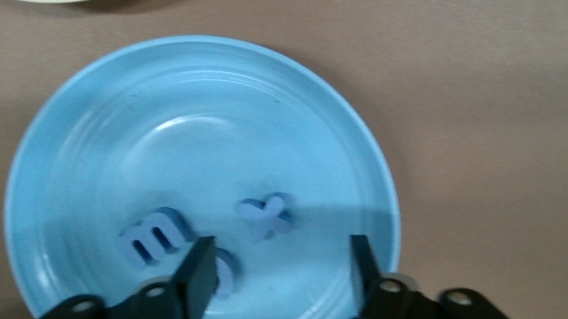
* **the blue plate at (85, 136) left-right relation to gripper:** Left.
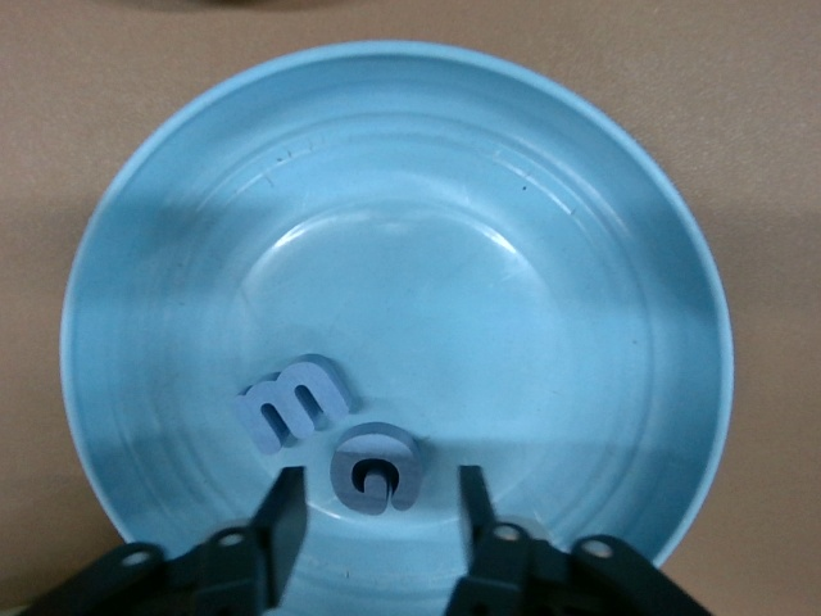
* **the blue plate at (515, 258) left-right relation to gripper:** Right.
